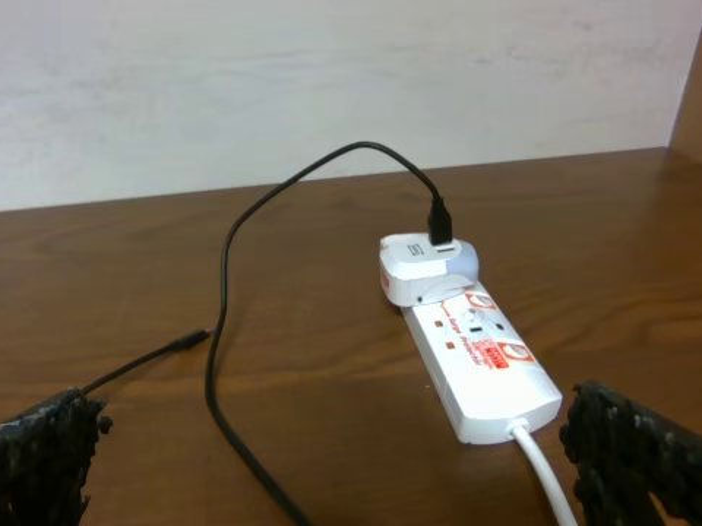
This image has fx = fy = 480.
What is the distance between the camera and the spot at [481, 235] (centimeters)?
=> The camera is 47.7 centimeters from the spot at [481, 235].
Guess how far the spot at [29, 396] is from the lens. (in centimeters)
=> Roughly 31.1 centimeters.
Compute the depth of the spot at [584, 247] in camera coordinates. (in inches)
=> Close to 17.9 inches.
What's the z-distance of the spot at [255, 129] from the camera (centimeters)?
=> About 55.8 centimeters.
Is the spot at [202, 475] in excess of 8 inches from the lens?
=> Yes.
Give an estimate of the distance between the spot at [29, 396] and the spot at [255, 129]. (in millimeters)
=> About 368 millimeters, straight-line.
